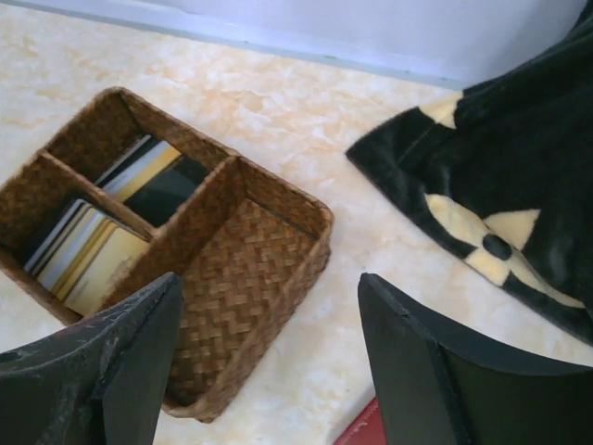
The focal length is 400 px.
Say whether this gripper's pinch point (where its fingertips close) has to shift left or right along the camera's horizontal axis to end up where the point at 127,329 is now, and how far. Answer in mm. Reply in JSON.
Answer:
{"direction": "left", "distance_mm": 31}

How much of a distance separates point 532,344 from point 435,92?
28.8cm

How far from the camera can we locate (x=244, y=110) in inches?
18.34

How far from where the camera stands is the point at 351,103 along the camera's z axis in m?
0.466

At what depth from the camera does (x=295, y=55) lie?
0.502 m

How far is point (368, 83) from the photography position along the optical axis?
1.571 feet

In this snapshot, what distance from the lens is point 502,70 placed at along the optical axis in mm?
458

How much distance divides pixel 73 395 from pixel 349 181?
0.373 m

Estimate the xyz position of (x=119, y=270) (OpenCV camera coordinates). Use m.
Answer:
(-0.166, 0.045, 0.369)

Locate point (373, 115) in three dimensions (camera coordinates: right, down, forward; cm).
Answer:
(8.8, -12.1, 45.8)

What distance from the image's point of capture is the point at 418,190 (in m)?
0.399

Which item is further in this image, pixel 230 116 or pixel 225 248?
pixel 230 116

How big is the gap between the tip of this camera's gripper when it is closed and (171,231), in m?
0.194

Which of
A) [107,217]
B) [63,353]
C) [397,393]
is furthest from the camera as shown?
[107,217]

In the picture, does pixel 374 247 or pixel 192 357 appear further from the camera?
pixel 374 247

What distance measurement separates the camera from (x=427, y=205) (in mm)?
392

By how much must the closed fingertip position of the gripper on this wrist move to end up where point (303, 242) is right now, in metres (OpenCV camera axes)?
(0.016, -0.002, 0.241)

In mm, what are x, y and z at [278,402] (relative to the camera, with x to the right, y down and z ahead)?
(-15, 150, 331)

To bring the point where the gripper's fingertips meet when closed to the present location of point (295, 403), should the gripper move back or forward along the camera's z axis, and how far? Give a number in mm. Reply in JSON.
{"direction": "forward", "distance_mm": 182}

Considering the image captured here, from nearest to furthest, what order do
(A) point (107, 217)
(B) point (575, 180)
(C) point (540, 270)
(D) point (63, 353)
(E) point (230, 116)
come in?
(D) point (63, 353) → (B) point (575, 180) → (C) point (540, 270) → (A) point (107, 217) → (E) point (230, 116)

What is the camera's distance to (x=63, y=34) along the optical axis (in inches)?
20.93

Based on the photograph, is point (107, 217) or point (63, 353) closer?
point (63, 353)

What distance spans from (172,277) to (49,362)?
72 mm

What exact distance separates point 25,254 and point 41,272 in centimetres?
2.9

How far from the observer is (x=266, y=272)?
0.379 m

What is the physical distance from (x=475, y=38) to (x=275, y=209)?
0.285 m
